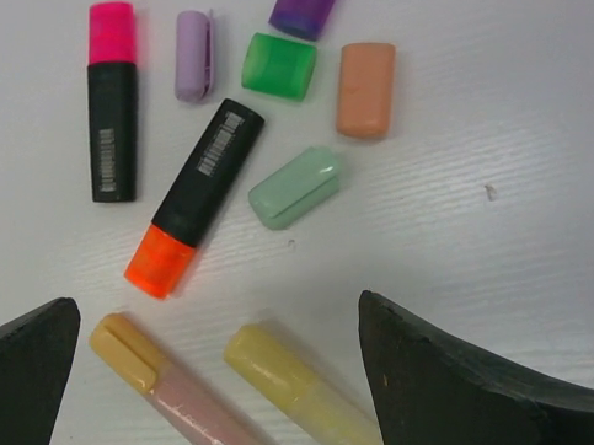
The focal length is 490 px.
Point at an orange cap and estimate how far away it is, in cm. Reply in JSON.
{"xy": [155, 269], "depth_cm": 24.4}
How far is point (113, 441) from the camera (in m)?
0.268
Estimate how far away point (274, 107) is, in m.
0.241
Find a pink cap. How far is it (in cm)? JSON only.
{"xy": [112, 19], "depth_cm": 25.0}
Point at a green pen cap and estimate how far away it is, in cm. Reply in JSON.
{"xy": [278, 66], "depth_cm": 22.7}
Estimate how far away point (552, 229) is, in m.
0.206
